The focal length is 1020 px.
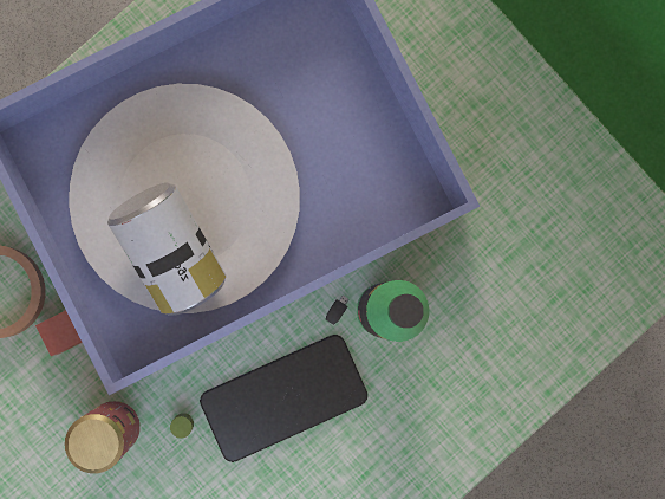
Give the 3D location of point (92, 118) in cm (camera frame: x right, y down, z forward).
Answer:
(-24.8, -13.5, 104.1)

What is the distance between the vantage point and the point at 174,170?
40.96 inches

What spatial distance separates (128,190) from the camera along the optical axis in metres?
1.04

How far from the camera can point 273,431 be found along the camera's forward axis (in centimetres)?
103.2

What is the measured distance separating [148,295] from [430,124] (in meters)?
0.33

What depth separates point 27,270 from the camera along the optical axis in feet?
3.30

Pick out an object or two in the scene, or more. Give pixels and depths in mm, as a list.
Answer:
- plate (210, 174): 1043 mm
- bottle (393, 310): 892 mm
- cap (182, 426): 1002 mm

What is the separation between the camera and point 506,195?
1071 millimetres

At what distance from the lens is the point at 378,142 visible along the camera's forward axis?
3.482ft

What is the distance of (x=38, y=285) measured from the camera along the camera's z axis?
100.7 centimetres

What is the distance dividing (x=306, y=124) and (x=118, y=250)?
233 mm

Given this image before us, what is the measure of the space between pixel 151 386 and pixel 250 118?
0.29m

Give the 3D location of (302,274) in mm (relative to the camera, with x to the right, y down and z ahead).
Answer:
(-31, 26, 1048)

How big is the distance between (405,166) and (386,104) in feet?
0.22

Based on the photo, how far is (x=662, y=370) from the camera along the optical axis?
176.1 cm
